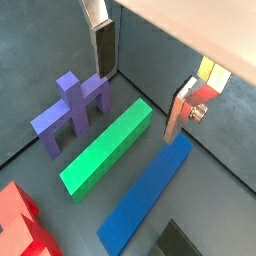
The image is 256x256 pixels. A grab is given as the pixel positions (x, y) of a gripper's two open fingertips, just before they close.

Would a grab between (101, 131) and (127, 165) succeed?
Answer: Yes

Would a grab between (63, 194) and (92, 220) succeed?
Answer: No

